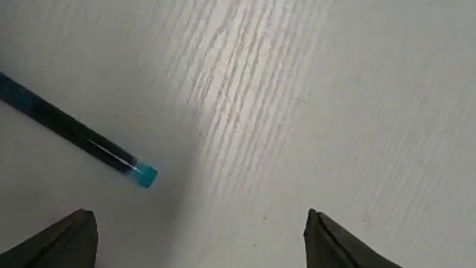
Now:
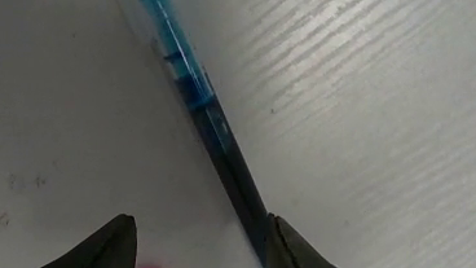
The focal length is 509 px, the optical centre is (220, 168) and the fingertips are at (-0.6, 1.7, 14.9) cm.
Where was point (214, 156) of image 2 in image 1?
[27, 112]
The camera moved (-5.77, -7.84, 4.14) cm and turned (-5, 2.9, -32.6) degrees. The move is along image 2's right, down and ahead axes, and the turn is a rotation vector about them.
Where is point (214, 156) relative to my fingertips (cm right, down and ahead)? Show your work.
In image 1: (27, 112)
Lens distortion: small
With the camera's turn undone = (27, 112) rotated by (5, -2.9, 32.6) degrees = (70, -40)
Parallax in y = -40 - 156 = -196 px
Pixels from centre = -40 - 168 = -208 px
Depth = (focal length × move down - pixels from centre × move ahead) / parallax = (509 × (-7.84) - (-208) × 4.14) / (-196) = (-3990.56 - (-861.12)) / (-196) = -3129.44 / (-196) = 16.0 cm
Right of the camera = (x - centre x) × depth / focal length = (214 - 220) × 16.0 / 509 = -0.2 cm
Down from the camera = (y - centre y) × depth / focal length = (156 - 168) × 16.0 / 509 = -0.4 cm
From the fingertips = (right, down, depth) - fingertips = (-0.2, -0.4, 16.0) - (-0.6, 1.7, 14.9) = (0.4, -2.1, 1.1) cm
Between the fingers? no
